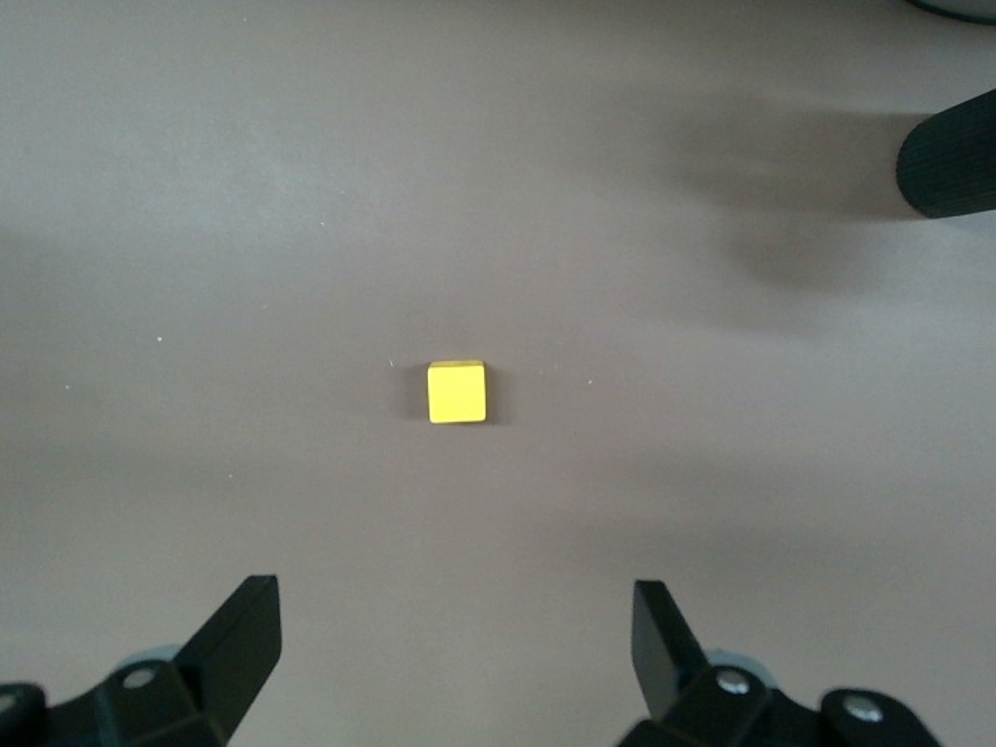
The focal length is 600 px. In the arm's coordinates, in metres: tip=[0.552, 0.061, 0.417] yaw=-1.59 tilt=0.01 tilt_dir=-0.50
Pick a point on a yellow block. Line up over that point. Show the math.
Yellow block: at (458, 400)
Spot straight below the gripper: (482, 400)
Gap right in the image ≈ -0.021 m
Gap up in the image ≈ 0.001 m
Image right, in the arm's axes = (cos(yaw), sin(yaw)) = (cos(-1.59), sin(-1.59)) = (-0.019, -1.000)
Image up, in the arm's axes = (-sin(yaw), cos(yaw)) = (1.000, -0.019)
Move = gap right · image right + gap up · image up = -0.021 · (-0.019, -1.000) + 0.001 · (1.000, -0.019) = (0.001, 0.021) m
Goal = tip + move = (0.552, 0.061) + (0.001, 0.021) = (0.553, 0.082) m
Distance to move = √(0.001² + 0.021²) = 0.021 m
Lined up already (within 0.02 m)? 0.021 ≥ 0.02, so no
